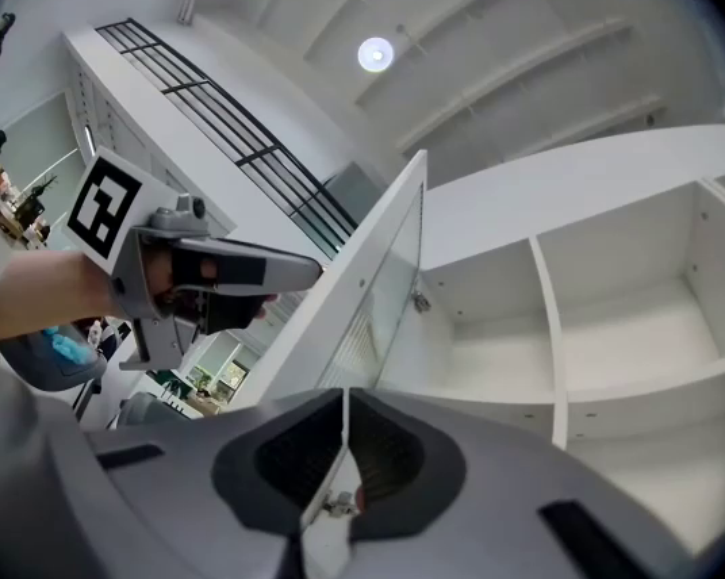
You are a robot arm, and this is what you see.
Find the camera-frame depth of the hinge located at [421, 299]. 477 millimeters
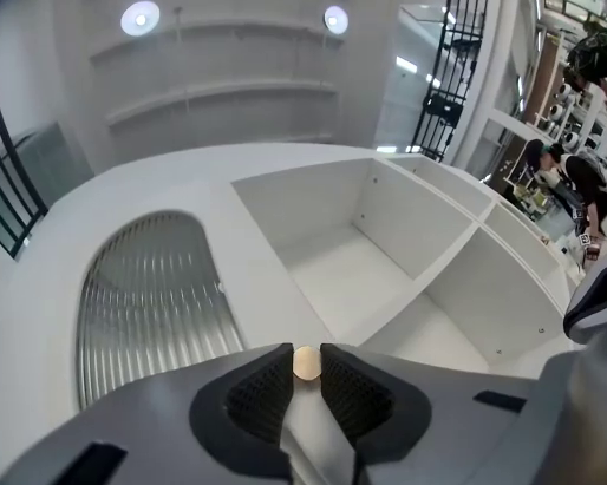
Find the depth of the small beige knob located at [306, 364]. 102 millimeters
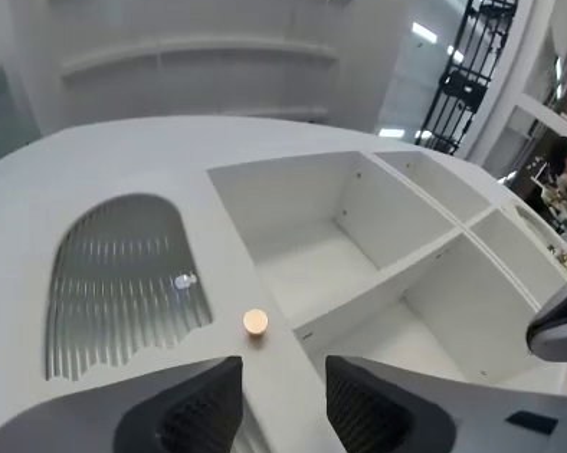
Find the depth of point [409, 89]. 4423 millimeters
